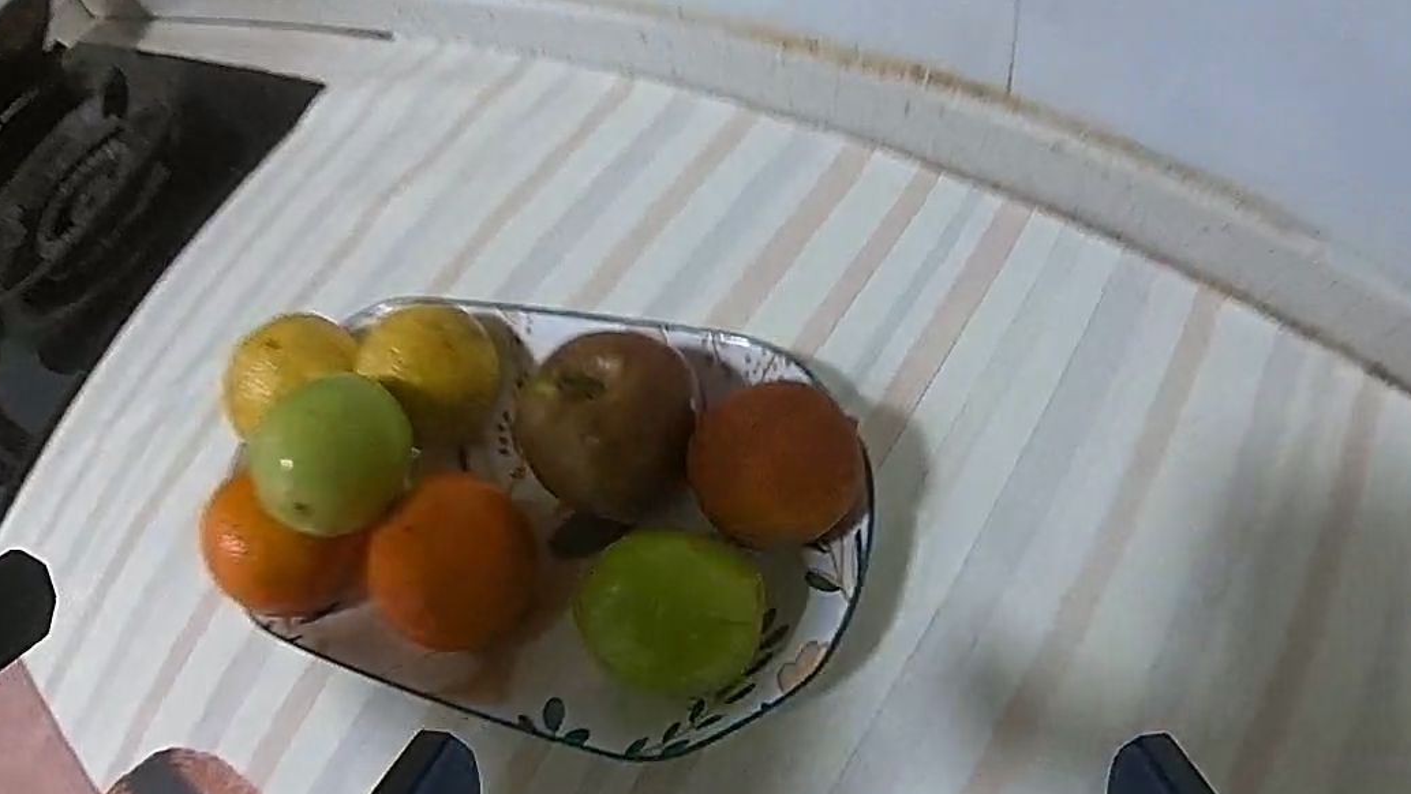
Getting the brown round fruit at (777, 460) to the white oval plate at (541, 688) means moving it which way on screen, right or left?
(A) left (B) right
A
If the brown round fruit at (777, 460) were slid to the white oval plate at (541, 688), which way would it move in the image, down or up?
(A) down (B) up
A
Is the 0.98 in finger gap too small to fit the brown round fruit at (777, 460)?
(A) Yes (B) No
A
